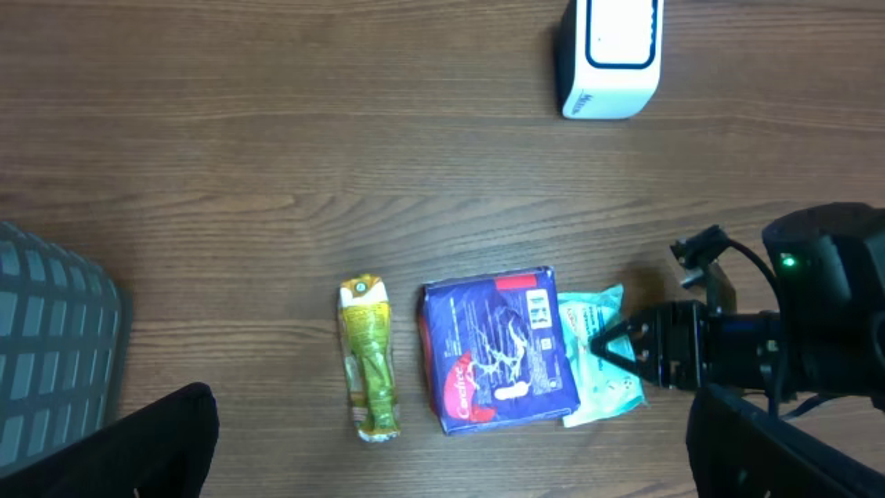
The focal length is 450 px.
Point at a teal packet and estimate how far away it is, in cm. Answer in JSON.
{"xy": [610, 388], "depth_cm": 41.4}
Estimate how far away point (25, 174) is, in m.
0.43
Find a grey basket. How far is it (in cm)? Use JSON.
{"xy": [65, 317], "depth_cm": 31.3}
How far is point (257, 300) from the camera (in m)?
0.42
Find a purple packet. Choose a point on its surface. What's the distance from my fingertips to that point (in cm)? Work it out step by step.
Where the fingertips would meet: pixel (440, 409), depth ≈ 9.5 cm
Purple packet: pixel (495, 361), depth ≈ 37.7 cm
Forward = object depth − fingertip depth = 37.7 − 9.5 = 28.2 cm
Right of the fingertips ≈ 4.3 cm
Down from the fingertips ≈ 6.0 cm
Total distance = √(forward² + right² + down²) = √(28.2² + 4.3² + 6.0²) = 29.2 cm
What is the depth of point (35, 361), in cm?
28.3
